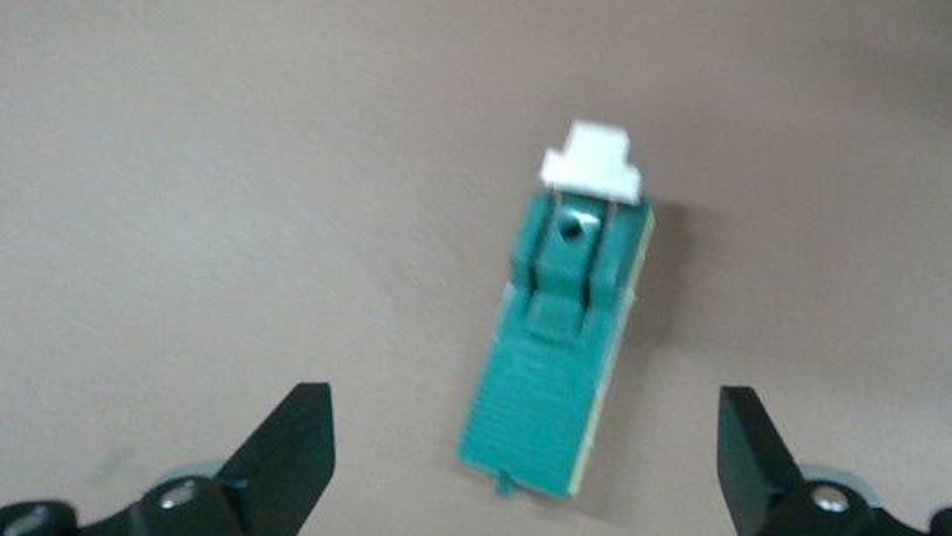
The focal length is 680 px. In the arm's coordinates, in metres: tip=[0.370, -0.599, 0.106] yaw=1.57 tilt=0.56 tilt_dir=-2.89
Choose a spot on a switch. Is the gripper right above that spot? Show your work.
Switch: at (559, 347)
Where the gripper would land: (578, 448)
Offset right in the image ≈ -0.006 m
Offset up in the image ≈ 0.036 m
Image right, in the arm's axes = (cos(yaw), sin(yaw)) = (cos(1.57), sin(1.57)) = (0.001, 1.000)
Image up, in the arm's axes = (-sin(yaw), cos(yaw)) = (-1.000, 0.001)
Move = offset right * image right + offset up * image up = -0.006 * (0.001, 1.000) + 0.036 * (-1.000, 0.001) = (-0.036, -0.006) m
Goal = tip + move = (0.370, -0.599) + (-0.036, -0.006) = (0.334, -0.605) m
Distance to move = sqrt((-0.036)^2 + (-0.006)^2) = 0.036 m
Lined up (within 0.02 m)? 0.036 >= 0.02, so no
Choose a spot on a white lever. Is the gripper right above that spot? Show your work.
White lever: at (592, 160)
Where the gripper would land: (578, 448)
Offset right in the image ≈ 0.011 m
Offset up in the image ≈ 0.103 m
Image right, in the arm's axes = (cos(yaw), sin(yaw)) = (cos(1.57), sin(1.57)) = (0.001, 1.000)
Image up, in the arm's axes = (-sin(yaw), cos(yaw)) = (-1.000, 0.001)
Move = offset right * image right + offset up * image up = 0.011 * (0.001, 1.000) + 0.103 * (-1.000, 0.001) = (-0.103, 0.011) m
Goal = tip + move = (0.370, -0.599) + (-0.103, 0.011) = (0.267, -0.588) m
Distance to move = sqrt((-0.103)^2 + 0.011^2) = 0.104 m
Lined up (within 0.02 m)? 0.104 >= 0.02, so no
